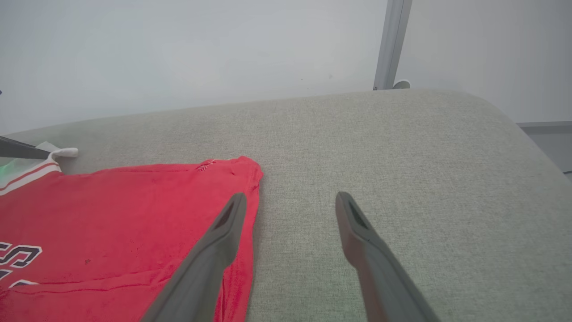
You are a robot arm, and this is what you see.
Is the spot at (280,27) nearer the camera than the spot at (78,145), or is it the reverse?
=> The spot at (78,145) is in front.
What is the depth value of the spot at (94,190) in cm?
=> I'd estimate 25.4 cm.
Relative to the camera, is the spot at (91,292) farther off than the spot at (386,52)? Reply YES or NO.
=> NO
